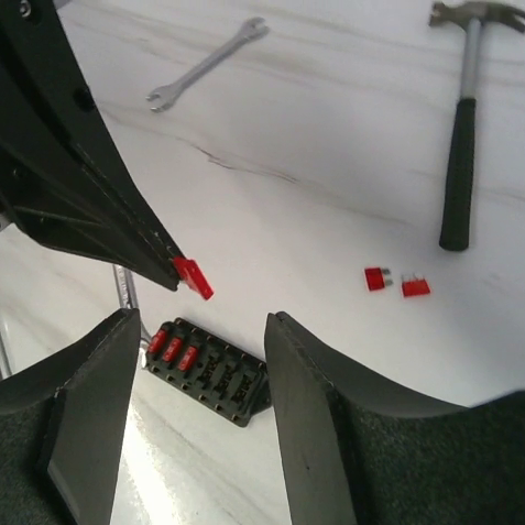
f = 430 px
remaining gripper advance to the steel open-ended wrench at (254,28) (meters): 0.427
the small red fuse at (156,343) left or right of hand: left
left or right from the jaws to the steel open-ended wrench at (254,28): right
